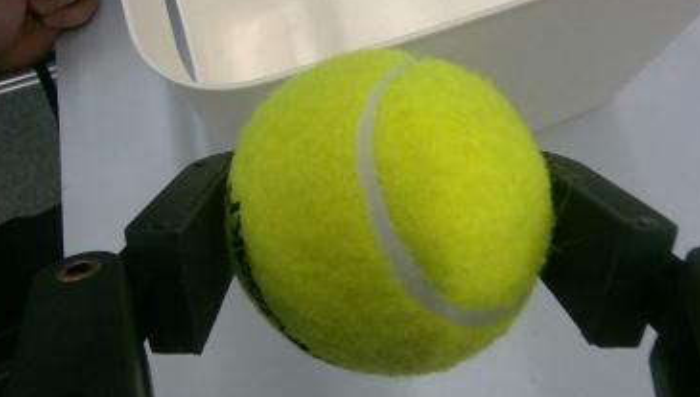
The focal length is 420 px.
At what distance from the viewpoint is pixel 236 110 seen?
13.5 cm

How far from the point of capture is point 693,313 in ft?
0.20

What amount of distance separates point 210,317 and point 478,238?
0.05 m

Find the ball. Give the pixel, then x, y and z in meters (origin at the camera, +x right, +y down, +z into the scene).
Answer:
[390,211], at (0.006, 0.002, 0.065)

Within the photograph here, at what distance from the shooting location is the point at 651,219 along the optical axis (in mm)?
72

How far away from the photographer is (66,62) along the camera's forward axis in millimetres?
324

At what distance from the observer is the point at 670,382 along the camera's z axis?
0.07 metres

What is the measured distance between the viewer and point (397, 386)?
0.739ft

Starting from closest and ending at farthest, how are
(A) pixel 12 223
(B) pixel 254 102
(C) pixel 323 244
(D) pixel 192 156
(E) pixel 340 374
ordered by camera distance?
(C) pixel 323 244 < (B) pixel 254 102 < (E) pixel 340 374 < (D) pixel 192 156 < (A) pixel 12 223

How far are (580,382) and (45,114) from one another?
1.34m

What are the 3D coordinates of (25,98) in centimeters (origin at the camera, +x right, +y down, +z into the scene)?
(-89.3, -27.5, 112.9)

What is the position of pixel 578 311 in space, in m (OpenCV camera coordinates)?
(0.046, 0.023, 0.084)

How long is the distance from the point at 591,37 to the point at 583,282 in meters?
0.13

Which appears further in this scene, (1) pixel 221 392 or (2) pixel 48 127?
(2) pixel 48 127

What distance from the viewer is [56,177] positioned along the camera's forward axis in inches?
40.97

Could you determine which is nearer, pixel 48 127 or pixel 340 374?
pixel 340 374

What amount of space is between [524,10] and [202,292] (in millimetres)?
125

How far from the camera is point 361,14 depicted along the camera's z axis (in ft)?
1.02
